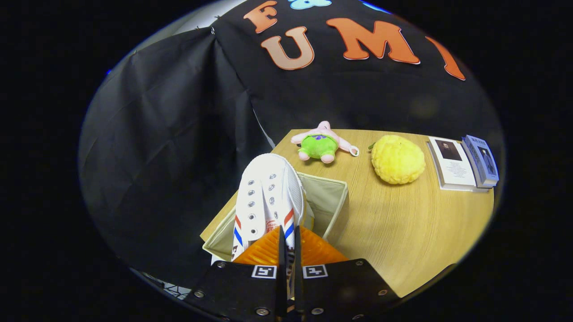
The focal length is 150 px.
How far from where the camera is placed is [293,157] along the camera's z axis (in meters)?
0.635

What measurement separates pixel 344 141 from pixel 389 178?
25.6 cm

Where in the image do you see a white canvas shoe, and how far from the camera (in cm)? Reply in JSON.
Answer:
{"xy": [267, 196], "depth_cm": 15.3}

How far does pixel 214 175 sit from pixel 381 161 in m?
0.911

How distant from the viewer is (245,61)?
0.696 m

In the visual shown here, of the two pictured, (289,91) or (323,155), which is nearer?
(323,155)

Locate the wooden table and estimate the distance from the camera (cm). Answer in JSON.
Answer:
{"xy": [403, 223], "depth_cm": 26.4}

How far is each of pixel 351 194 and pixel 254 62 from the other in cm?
99.9

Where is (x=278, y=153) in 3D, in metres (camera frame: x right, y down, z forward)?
(-0.061, -0.073, 0.700)

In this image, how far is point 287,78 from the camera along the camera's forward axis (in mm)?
709

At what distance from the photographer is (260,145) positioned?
1.124m

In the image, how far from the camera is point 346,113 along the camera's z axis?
70.8 cm

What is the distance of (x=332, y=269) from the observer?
2.41 inches

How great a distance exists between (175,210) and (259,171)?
0.851 m

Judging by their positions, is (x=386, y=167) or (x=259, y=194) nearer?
(x=259, y=194)

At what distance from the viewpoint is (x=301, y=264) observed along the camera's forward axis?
0.075 meters

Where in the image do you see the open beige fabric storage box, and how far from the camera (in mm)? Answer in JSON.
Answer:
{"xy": [334, 199], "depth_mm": 283}

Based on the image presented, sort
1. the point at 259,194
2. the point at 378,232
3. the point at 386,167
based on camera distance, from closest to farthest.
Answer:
1. the point at 259,194
2. the point at 378,232
3. the point at 386,167

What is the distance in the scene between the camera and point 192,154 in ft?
2.372

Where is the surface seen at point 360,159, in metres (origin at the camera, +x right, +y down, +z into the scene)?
(0.248, -0.029, 0.484)
